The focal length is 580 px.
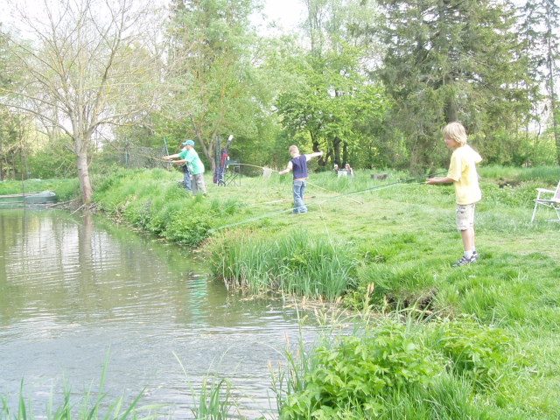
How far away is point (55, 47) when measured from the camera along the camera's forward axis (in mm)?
21828

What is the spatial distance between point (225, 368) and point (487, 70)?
2134 centimetres

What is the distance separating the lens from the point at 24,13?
2164cm

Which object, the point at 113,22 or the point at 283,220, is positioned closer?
the point at 283,220

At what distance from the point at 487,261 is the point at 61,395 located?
4869 millimetres

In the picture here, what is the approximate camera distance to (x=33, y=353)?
5.79 metres

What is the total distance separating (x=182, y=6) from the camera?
35344 mm

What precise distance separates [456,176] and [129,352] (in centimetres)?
413

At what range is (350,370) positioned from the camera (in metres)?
3.59

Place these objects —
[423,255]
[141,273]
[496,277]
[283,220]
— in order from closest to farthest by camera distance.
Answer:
[496,277]
[423,255]
[141,273]
[283,220]

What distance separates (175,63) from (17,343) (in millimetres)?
19830

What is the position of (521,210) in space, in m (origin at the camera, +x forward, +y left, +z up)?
(11.69, -4.85, -0.01)

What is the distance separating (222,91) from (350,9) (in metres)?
14.8

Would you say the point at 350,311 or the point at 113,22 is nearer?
the point at 350,311

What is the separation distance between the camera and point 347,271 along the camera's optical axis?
774cm

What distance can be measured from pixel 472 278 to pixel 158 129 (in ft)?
82.4

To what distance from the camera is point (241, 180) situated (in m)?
25.5

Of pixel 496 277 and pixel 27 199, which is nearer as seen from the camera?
pixel 496 277

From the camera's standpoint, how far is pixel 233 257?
29.6 ft

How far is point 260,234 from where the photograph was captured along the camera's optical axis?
9.89 meters

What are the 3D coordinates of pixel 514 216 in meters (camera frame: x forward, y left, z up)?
(10.44, -4.20, -0.12)

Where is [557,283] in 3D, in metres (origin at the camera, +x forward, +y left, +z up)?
(5.79, -2.76, -0.73)

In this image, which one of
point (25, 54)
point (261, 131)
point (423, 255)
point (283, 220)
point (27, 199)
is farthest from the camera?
point (261, 131)
